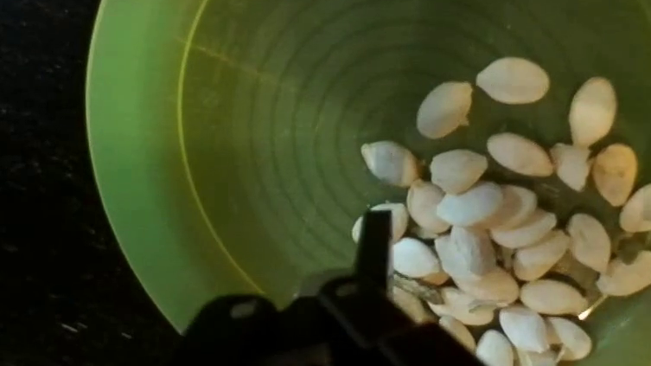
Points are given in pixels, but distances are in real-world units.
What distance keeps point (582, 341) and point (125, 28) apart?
16.3 cm

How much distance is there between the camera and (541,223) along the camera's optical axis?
0.18m

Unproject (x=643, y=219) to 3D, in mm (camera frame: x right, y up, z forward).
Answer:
(91, -11, 171)

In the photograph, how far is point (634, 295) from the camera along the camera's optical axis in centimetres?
17.9

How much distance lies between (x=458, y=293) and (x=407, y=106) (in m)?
0.06

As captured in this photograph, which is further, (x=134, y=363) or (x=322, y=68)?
(x=134, y=363)

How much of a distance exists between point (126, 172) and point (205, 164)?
2.3 cm

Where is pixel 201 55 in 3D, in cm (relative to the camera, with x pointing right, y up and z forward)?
(-3.7, 3.8, 19.7)

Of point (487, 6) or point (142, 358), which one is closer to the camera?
point (487, 6)

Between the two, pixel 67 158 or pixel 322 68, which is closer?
pixel 322 68

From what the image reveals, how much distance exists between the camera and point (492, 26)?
0.562ft

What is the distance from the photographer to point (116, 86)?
0.20 m

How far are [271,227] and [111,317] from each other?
78 millimetres

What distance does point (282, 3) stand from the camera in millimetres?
186

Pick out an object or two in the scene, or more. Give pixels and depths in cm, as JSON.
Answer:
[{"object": "green bowl", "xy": [132, 110], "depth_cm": 20.2}, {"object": "grains", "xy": [470, 250], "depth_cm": 18.2}]

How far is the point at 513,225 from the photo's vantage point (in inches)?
7.13

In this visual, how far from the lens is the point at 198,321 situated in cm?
11.5

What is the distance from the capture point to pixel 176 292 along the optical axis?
213 millimetres
